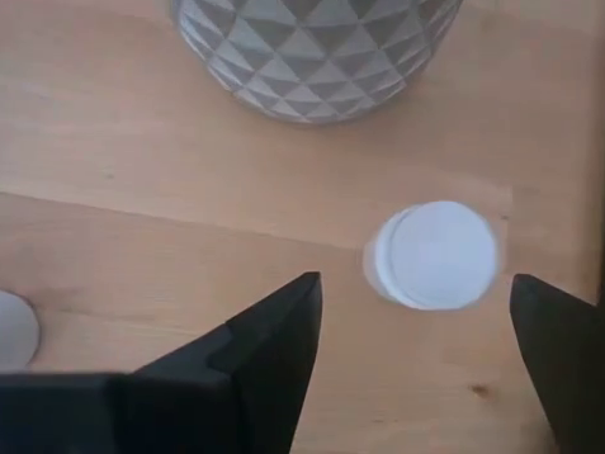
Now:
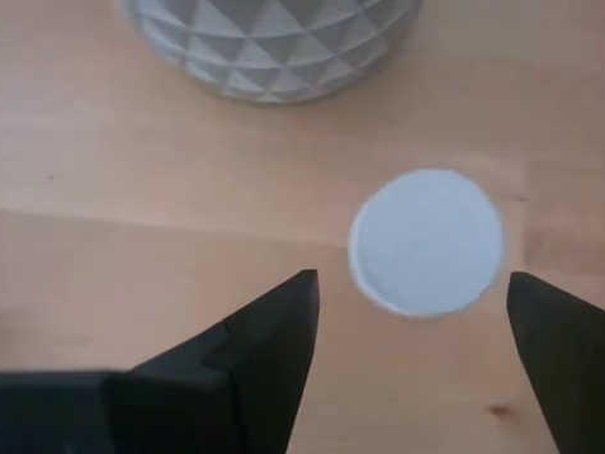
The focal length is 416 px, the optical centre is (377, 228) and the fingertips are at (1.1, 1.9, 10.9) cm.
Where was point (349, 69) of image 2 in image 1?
[373, 102]
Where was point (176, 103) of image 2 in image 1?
[220, 118]
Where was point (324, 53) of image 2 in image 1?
[358, 93]
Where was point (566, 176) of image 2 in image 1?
[544, 200]
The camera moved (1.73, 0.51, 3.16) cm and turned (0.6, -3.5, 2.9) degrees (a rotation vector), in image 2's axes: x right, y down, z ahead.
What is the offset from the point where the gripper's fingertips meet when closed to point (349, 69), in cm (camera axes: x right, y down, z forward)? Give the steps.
Match in image 1: (373, 102)
Lens distortion: small
With the camera's turn undone = (373, 102) rotated by (-0.6, 3.5, -2.9) degrees = (392, 106)
Shift in x = 392 - 349 = 43 px
Pixels from centre = 392 - 377 = 15 px
Depth = (focal length · move right - pixels from centre · move ahead) / shift = (416 · 1.73 - 15 · 3.16) / 43 = (719.68 - 47.4) / 43 = 672.28 / 43 = 15.6 cm
Right of the camera = (x - centre x) · depth / focal length = (349 - 377) · 15.6 / 416 = -1.1 cm
Down from the camera = (y - centre y) · depth / focal length = (69 - 228) · 15.6 / 416 = -6.0 cm
Offset = (right, down, depth) - fingertips = (-1.1, -6.0, 15.6) - (1.1, 1.9, 10.9) = (-2.2, -7.9, 4.7) cm
Would closing now pinch that exact spot? no
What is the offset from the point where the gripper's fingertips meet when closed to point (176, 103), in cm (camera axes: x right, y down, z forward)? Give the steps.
Match in image 1: (220, 118)
Lens distortion: small
With the camera's turn undone = (220, 118) rotated by (-0.6, 3.5, -2.9) degrees = (244, 132)
Shift in x = 244 - 176 = 68 px
Pixels from centre = 244 - 377 = -133 px
Depth = (focal length · move right - pixels from centre · move ahead) / shift = (416 · 1.73 - (-133) · 3.16) / 68 = (719.68 - (-420.28)) / 68 = 1139.96 / 68 = 16.8 cm
Right of the camera = (x - centre x) · depth / focal length = (176 - 377) · 16.8 / 416 = -8.1 cm
Down from the camera = (y - centre y) · depth / focal length = (103 - 228) · 16.8 / 416 = -5.0 cm
Offset = (right, down, depth) - fingertips = (-8.1, -5.0, 16.8) - (1.1, 1.9, 10.9) = (-9.2, -6.9, 5.9) cm
Would closing now pinch that exact spot? no
